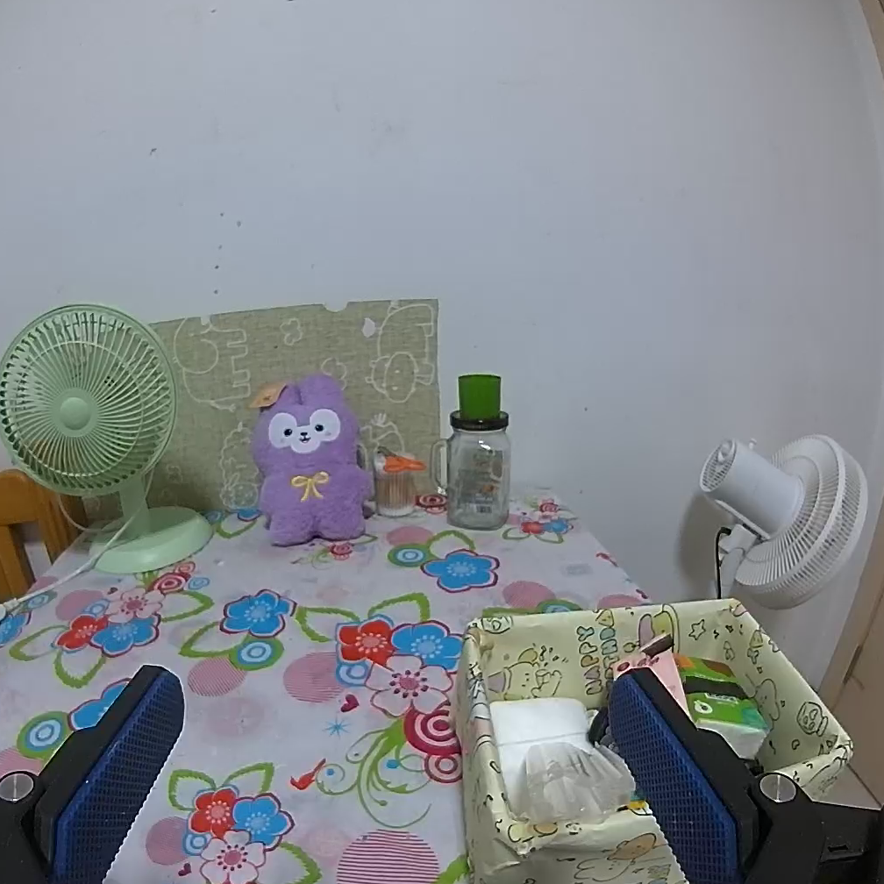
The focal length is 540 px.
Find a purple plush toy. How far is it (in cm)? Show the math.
Pixel: (309, 469)
Edge pixels: (257, 465), (359, 454)
Size in pixels = sqrt((359 - 257)**2 + (465 - 454)**2) = 103 px
Physical size ~ 12.9 cm
Depth = focal length * physical size / size in pixels = 540 * 12.9 / 103 = 67.6 cm
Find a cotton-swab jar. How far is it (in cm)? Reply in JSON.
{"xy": [394, 490], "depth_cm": 70.5}
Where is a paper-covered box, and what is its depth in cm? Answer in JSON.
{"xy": [575, 867], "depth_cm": 19.0}
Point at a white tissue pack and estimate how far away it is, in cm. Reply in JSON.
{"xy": [540, 723], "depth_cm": 30.0}
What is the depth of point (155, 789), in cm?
31.1
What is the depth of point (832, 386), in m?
0.78
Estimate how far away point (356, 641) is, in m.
0.47
